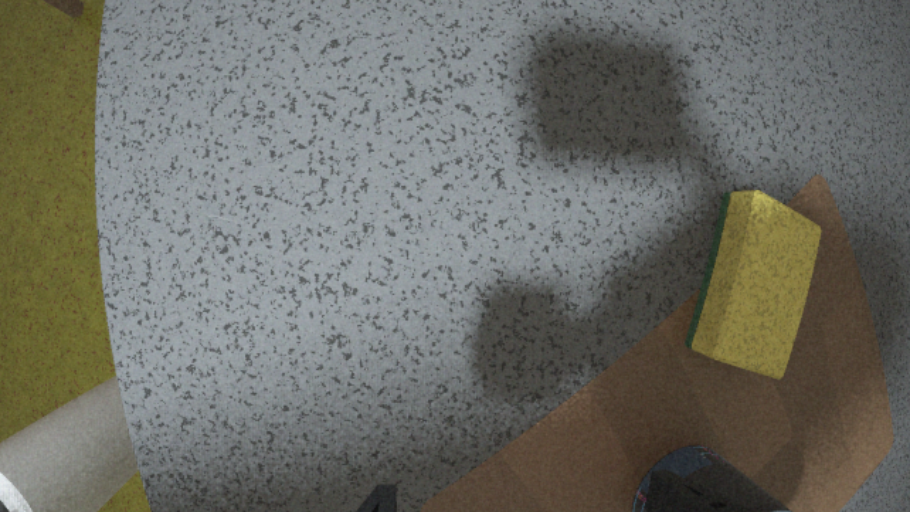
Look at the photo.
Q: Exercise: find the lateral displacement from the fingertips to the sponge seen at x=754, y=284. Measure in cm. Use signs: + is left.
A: -13.7
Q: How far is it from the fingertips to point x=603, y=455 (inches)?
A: 5.9
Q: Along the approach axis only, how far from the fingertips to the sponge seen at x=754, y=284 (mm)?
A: 92
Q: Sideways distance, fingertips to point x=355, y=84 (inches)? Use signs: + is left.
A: 2.2
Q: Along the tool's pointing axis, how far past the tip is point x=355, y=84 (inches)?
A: 4.7
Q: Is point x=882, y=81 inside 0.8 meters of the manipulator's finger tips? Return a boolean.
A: true
